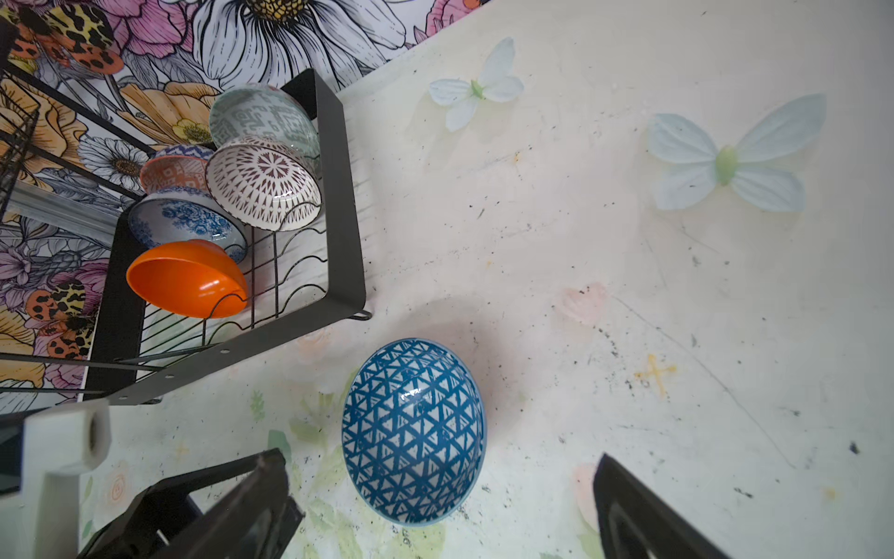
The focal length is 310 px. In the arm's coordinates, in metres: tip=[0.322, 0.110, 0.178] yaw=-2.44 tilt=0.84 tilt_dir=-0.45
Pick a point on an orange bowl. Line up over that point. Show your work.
Orange bowl: at (184, 276)
Spot straight below the gripper: (532, 422)
Gap right in the image ≈ -0.375 m
Gap up in the image ≈ 0.142 m
Image right, in the arm's axes = (cos(yaw), sin(yaw)) = (cos(-2.44), sin(-2.44)) = (-0.764, -0.645)
Image up, in the arm's axes = (-sin(yaw), cos(yaw)) = (0.645, -0.764)
Move = gap right × image right + gap up × image up = -0.375 × (-0.764, -0.645) + 0.142 × (0.645, -0.764) = (0.378, 0.133) m
Target = tip + move = (0.322, 0.110) + (0.378, 0.133) = (0.700, 0.243) m
Distance to move = √(0.378² + 0.133²) = 0.401 m
Lined up to begin with (within 0.02 m)? 0.401 ≥ 0.02, so no
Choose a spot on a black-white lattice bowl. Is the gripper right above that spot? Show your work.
Black-white lattice bowl: at (262, 183)
Spot straight below the gripper: (532, 422)
Gap right in the image ≈ -0.294 m
Gap up in the image ≈ 0.250 m
Image right, in the arm's axes = (cos(yaw), sin(yaw)) = (cos(-2.44), sin(-2.44)) = (-0.764, -0.645)
Image up, in the arm's axes = (-sin(yaw), cos(yaw)) = (0.645, -0.764)
Move = gap right × image right + gap up × image up = -0.294 × (-0.764, -0.645) + 0.250 × (0.645, -0.764) = (0.386, -0.001) m
Target = tip + move = (0.322, 0.110) + (0.386, -0.001) = (0.708, 0.109) m
Distance to move = √(0.386² + (-0.001)²) = 0.386 m
Lined up (within 0.02 m)? 0.386 ≥ 0.02, so no
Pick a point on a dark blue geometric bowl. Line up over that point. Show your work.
Dark blue geometric bowl: at (414, 426)
Spot straight below the gripper: (532, 422)
Gap right in the image ≈ -0.098 m
Gap up in the image ≈ -0.005 m
Image right, in the arm's axes = (cos(yaw), sin(yaw)) = (cos(-2.44), sin(-2.44)) = (-0.764, -0.645)
Image up, in the arm's axes = (-sin(yaw), cos(yaw)) = (0.645, -0.764)
Move = gap right × image right + gap up × image up = -0.098 × (-0.764, -0.645) + (-0.005) × (0.645, -0.764) = (0.072, 0.067) m
Target = tip + move = (0.322, 0.110) + (0.072, 0.067) = (0.394, 0.177) m
Distance to move = √(0.072² + 0.067²) = 0.098 m
Lined up to begin with (within 0.02 m)? 0.098 ≥ 0.02, so no
